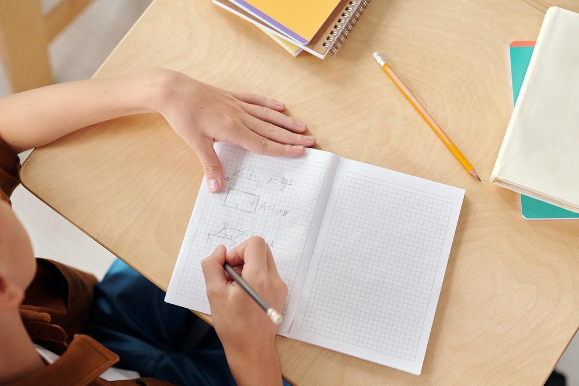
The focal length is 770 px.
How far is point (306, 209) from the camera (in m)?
0.865
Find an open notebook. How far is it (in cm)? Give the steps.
Pixel: (332, 247)
Edges: (197, 200), (440, 286)
Apparent size = sqrt((440 - 197)^2 + (286 - 200)^2) = 258 px
Actual size: about 28.7 cm
Distance = focal length * actual size / apparent size = 770 * 28.7 / 258 = 85.7 cm
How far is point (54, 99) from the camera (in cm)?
88.8
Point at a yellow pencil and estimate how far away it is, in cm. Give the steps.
Pixel: (427, 116)
Edges: (373, 53), (480, 179)
Apparent size = sqrt((480 - 373)^2 + (179 - 53)^2) = 165 px
Actual size: about 19.1 cm
Distance = focal length * actual size / apparent size = 770 * 19.1 / 165 = 89.1 cm
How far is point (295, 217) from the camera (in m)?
0.863
